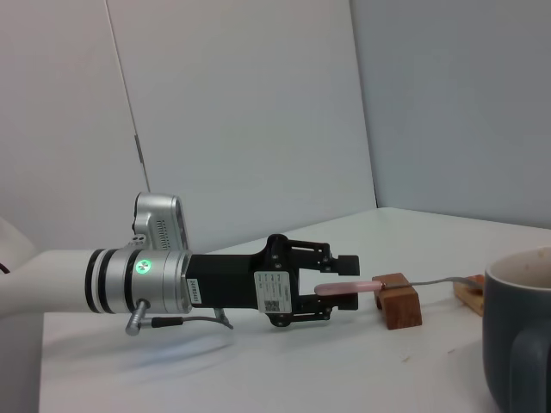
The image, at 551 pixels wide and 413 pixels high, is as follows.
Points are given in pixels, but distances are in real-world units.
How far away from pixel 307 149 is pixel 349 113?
0.103m

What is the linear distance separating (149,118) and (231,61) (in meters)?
0.162

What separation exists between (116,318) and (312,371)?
0.952 feet

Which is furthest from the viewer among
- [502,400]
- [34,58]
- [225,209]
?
[225,209]

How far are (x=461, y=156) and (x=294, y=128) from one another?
0.922 ft

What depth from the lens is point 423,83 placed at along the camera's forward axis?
2.626 ft

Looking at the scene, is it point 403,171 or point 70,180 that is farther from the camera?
point 403,171

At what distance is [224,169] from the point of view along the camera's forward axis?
860 mm

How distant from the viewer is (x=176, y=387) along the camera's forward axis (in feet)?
1.338

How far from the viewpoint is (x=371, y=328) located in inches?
17.89

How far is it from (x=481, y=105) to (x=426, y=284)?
310 mm

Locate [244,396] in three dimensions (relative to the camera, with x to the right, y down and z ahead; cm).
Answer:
(-2.7, 13.6, 37.8)

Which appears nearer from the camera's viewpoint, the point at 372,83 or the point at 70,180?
the point at 70,180

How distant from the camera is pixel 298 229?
910mm

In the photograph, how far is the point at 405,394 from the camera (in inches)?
13.60

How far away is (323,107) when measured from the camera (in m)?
0.911

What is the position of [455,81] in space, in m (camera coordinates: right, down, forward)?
(0.246, -0.179, 0.743)

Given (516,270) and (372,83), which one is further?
(372,83)

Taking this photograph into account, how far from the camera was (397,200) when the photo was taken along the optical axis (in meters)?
0.926

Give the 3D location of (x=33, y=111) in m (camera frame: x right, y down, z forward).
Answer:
(-0.356, -0.138, 0.756)

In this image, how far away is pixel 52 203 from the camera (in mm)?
775

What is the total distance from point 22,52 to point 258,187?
1.314 feet

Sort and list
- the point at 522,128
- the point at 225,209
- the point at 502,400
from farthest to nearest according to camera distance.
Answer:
the point at 225,209
the point at 522,128
the point at 502,400
